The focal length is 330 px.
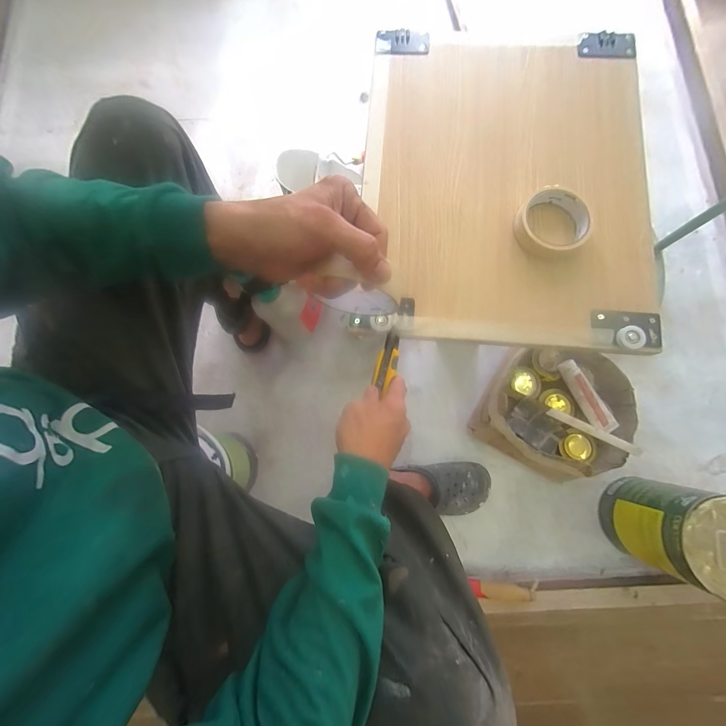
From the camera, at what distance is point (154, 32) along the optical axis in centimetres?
94.1

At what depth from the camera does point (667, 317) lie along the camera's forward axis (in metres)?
0.787

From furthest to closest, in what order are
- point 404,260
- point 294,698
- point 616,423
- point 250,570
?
point 616,423
point 404,260
point 250,570
point 294,698

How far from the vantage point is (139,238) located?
256 millimetres

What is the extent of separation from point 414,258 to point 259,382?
496 millimetres

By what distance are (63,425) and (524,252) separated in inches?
22.31

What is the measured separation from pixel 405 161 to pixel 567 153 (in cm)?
22.8

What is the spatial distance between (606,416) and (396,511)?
47.6 cm

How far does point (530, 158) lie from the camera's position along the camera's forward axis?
1.528 ft

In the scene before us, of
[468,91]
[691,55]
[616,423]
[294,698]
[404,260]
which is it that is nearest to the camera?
[294,698]

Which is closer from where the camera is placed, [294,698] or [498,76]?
[294,698]

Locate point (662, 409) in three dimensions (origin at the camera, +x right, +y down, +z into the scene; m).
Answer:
(0.682, 0.107, 0.746)

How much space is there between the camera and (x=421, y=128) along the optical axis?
486 millimetres

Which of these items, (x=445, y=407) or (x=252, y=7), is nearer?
(x=445, y=407)

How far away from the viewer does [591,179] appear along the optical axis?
0.458 metres

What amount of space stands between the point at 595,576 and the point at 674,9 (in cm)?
154.8

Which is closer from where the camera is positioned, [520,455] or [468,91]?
[468,91]

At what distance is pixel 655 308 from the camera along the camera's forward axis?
41.8 centimetres

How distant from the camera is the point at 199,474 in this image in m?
0.425

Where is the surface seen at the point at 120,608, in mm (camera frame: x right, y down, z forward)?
(-177, 179, 239)

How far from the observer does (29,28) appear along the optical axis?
0.964m

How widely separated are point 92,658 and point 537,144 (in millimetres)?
711

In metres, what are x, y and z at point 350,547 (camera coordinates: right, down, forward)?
(-0.011, 0.154, 0.273)
